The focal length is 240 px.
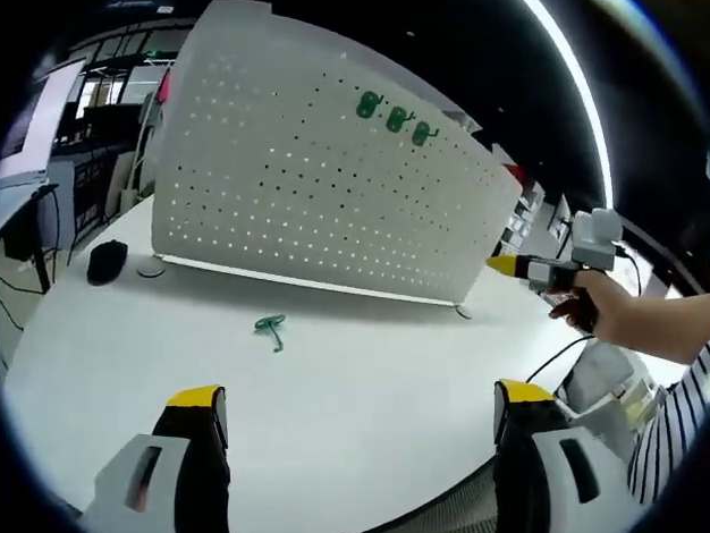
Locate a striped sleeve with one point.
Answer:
(674, 426)

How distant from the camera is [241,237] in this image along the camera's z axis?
1.109 ft

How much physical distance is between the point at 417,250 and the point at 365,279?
11.9cm

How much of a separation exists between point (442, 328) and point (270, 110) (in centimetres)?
49.9

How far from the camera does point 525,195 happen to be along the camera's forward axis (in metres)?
3.642

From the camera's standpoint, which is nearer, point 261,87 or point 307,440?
point 307,440

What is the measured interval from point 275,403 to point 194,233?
0.271 metres

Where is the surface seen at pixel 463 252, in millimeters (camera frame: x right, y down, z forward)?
(249, -34, 514)

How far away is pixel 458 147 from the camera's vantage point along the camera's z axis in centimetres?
37.5

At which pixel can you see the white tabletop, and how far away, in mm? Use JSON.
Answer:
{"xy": [369, 370], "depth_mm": 293}

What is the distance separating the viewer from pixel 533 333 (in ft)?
2.203

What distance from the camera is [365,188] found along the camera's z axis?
36.6 cm

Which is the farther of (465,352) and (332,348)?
(465,352)

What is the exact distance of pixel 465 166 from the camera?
1.310 feet

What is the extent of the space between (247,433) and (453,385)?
29.6cm

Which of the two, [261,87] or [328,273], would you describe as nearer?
[261,87]

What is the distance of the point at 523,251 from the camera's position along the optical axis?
12.962ft

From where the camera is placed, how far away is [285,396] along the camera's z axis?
0.213 meters

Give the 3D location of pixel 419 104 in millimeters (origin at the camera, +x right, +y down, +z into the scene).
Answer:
(102, -262, 315)
